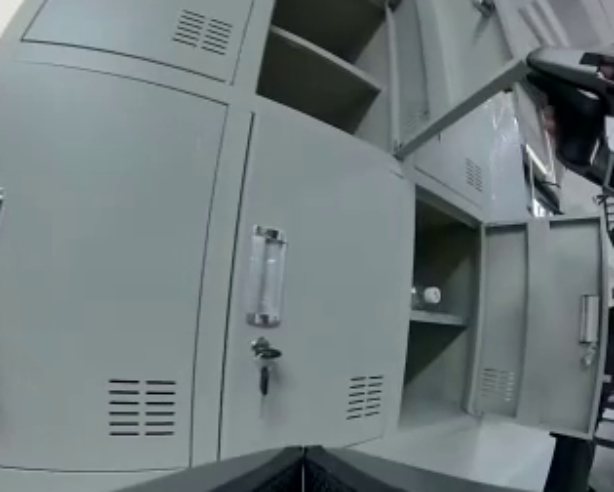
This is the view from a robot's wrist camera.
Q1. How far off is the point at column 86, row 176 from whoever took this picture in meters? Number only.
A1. 0.254

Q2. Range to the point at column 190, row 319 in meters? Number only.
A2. 0.284

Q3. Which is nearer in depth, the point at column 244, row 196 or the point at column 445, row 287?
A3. point at column 244, row 196

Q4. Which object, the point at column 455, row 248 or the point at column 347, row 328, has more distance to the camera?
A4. point at column 455, row 248

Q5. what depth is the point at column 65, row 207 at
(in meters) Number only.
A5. 0.240

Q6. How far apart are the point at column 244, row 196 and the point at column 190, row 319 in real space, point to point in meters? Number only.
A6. 0.150

